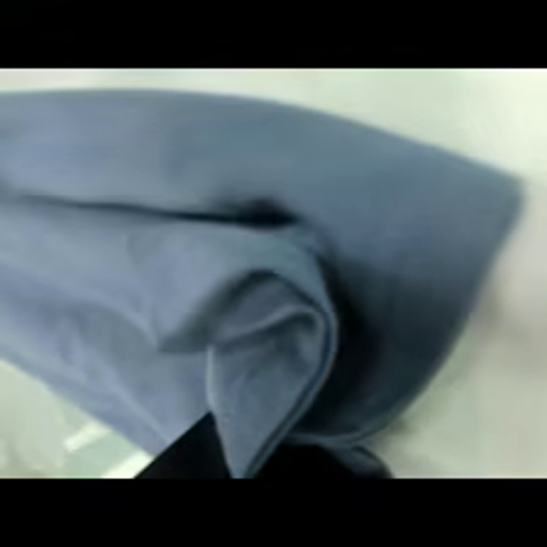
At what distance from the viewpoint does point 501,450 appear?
16.7cm

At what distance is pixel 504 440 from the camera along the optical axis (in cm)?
16.4
